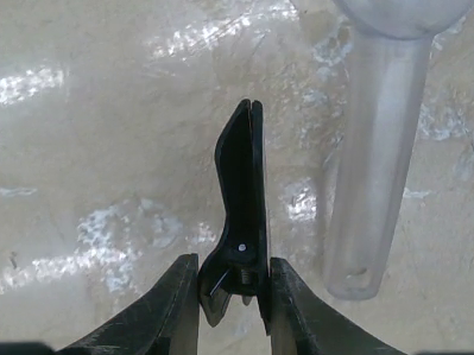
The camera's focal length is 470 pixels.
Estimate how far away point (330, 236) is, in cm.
22.1
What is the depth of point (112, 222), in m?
0.217
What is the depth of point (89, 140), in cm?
20.5
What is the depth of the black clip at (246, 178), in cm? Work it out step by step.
Actual size ≈ 5.7 cm
Edge pixels: (231, 296), (257, 101)
Apparent size = √((257 - 231)² + (296 - 101)²) = 197 px
Distance from the camera = focal length × actual size / apparent size = 470 × 5.7 / 197 = 13.6 cm
